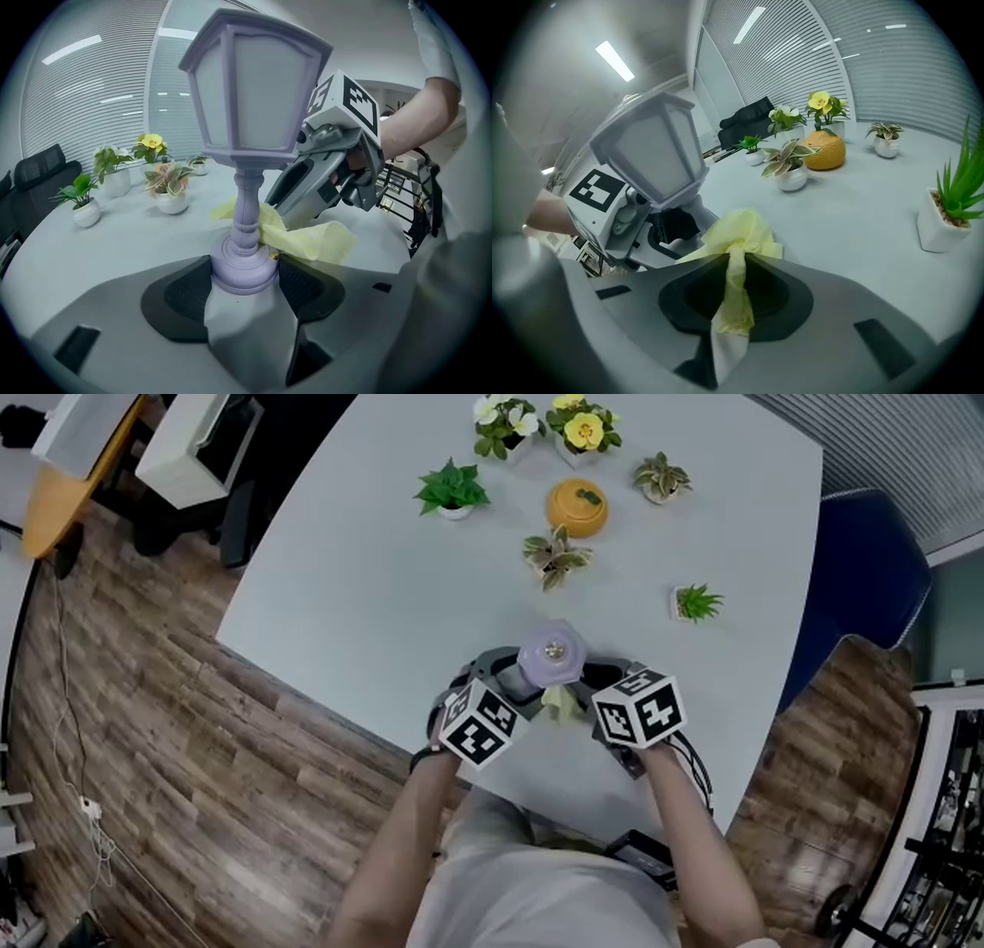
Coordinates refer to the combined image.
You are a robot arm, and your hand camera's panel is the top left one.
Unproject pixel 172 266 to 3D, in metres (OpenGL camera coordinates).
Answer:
(-0.050, -0.046, -0.063)

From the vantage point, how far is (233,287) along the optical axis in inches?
3.26

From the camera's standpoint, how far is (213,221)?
17.4 cm

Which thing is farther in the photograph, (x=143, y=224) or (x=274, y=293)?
(x=143, y=224)

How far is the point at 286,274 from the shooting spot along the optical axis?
7.8 centimetres

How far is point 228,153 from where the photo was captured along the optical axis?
0.153 feet

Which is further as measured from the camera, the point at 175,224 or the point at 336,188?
the point at 175,224

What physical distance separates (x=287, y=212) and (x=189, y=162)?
0.381 metres

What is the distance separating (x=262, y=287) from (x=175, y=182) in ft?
0.561

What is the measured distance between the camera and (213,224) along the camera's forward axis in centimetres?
17.0

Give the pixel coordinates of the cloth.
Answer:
(307,240)

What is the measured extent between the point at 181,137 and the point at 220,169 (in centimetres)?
46.1

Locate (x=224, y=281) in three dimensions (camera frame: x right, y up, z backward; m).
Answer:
(-0.017, -0.068, -0.081)

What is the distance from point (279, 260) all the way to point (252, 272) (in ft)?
0.085

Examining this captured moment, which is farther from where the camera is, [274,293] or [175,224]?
[175,224]

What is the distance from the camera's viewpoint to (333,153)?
0.089 metres

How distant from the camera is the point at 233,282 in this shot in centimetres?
7.9

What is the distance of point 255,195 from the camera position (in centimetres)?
6.8
